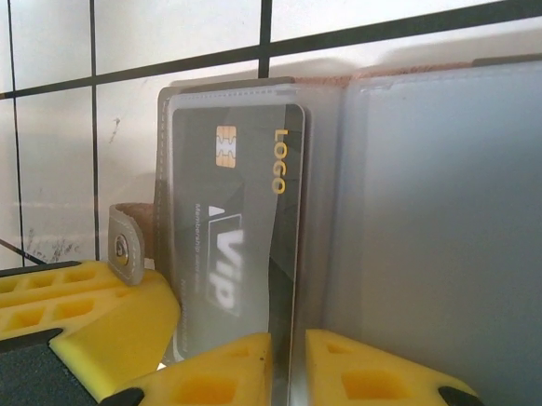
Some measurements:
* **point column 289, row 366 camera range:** 9.2 centimeters.
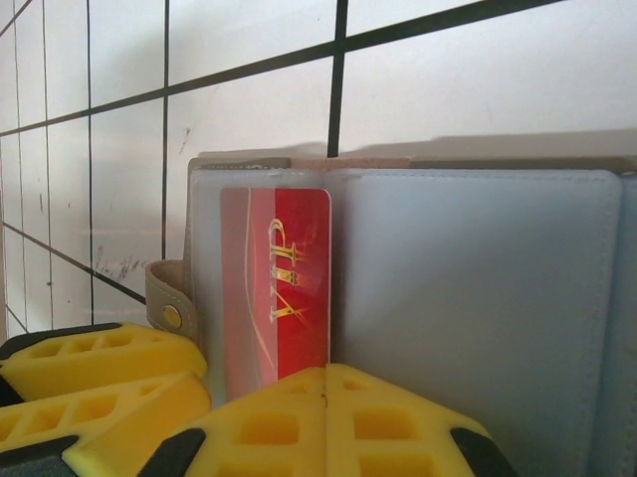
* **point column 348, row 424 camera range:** 6.5 centimeters.
